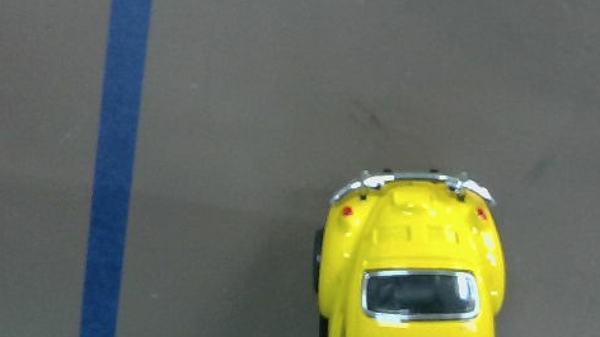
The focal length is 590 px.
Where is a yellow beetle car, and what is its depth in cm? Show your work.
Location: (408, 256)
Edges: (327, 322), (493, 322)
Span in pixels = 493 - 327 = 166 px
Real span ≈ 3.9 cm
Distance from the camera = focal length * real span / span in pixels = 590 * 3.9 / 166 = 13.9 cm
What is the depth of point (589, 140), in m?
0.165
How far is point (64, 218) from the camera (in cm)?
16.3
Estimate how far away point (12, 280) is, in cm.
16.6
